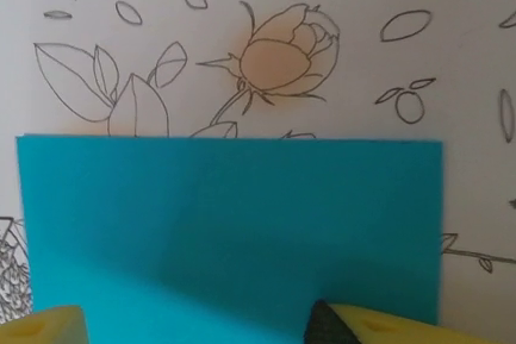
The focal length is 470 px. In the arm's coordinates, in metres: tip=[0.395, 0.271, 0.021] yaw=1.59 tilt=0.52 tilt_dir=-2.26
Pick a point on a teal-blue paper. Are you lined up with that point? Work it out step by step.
Teal-blue paper: pixel (197, 249)
Spot straight below the gripper: (219, 307)
Offset right in the image: about -0.005 m
Offset up in the image: about 0.013 m
Image right, in the arm's axes = (cos(yaw), sin(yaw)) = (cos(1.59), sin(1.59)) = (-0.019, 1.000)
Image up, in the arm's axes = (-sin(yaw), cos(yaw)) = (-1.000, -0.019)
Move = offset right * image right + offset up * image up = -0.005 * (-0.019, 1.000) + 0.013 * (-1.000, -0.019) = (-0.013, -0.005) m
New position = tip + move = (0.395, 0.271) + (-0.013, -0.005) = (0.382, 0.266) m
Distance to move = sqrt((-0.013)^2 + (-0.005)^2) = 0.014 m
Lined up (within 0.02 m)? 0.014 < 0.02, so yes
